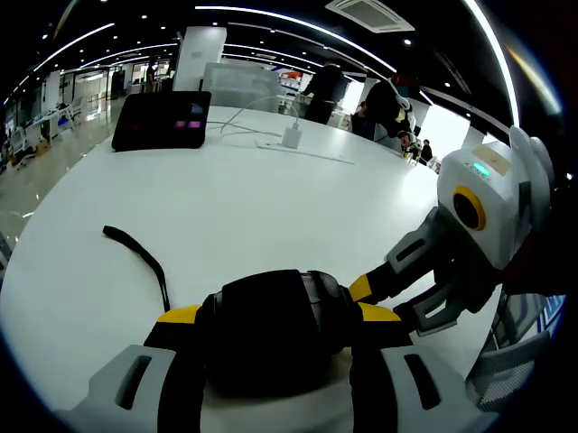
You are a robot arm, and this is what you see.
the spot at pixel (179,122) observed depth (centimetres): 33
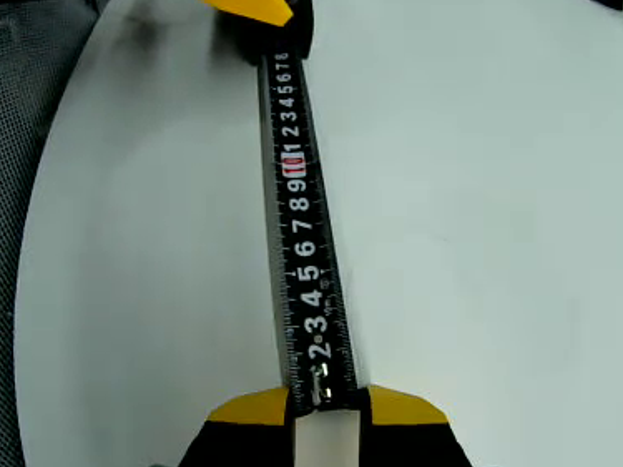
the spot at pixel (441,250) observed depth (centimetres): 15
